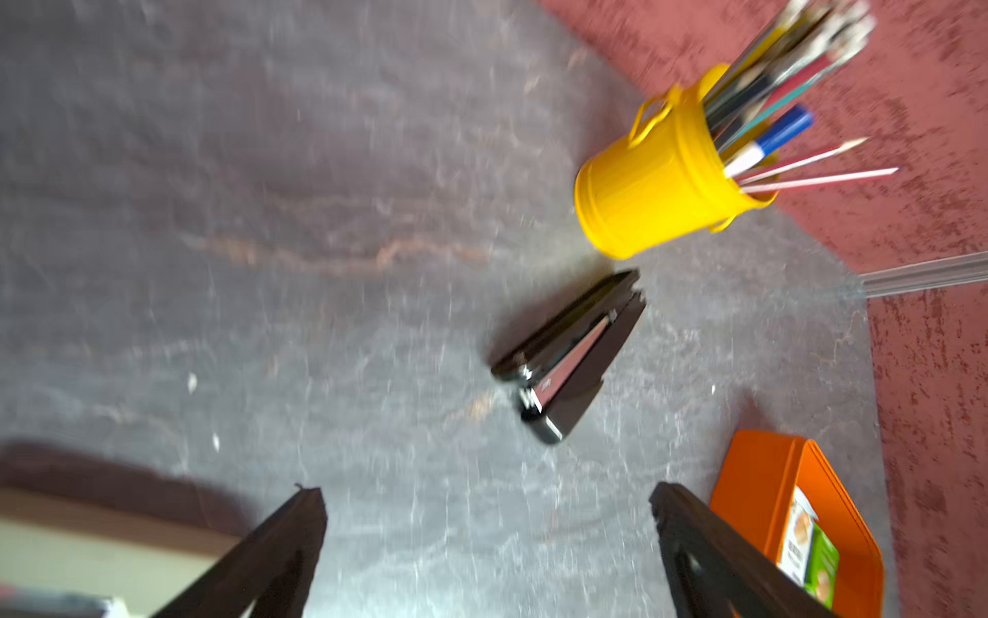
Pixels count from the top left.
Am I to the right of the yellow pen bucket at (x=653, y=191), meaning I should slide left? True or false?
false
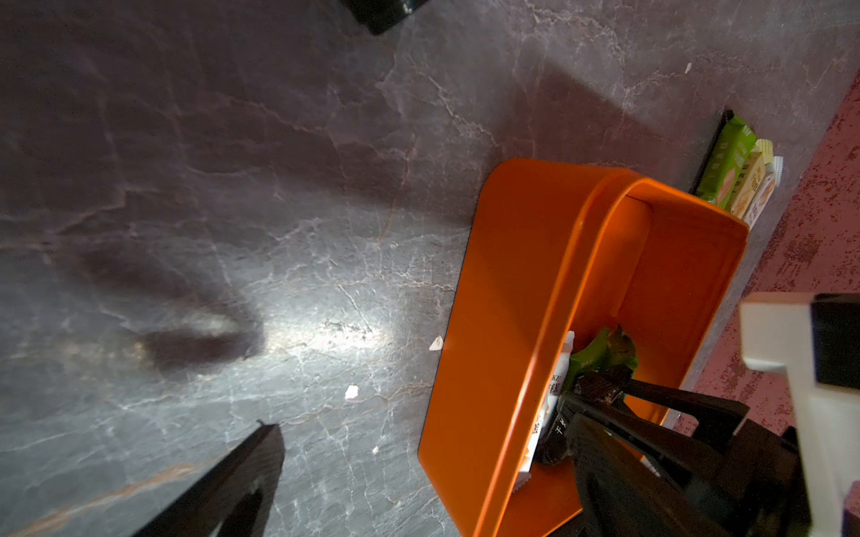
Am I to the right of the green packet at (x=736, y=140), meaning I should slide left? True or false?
false
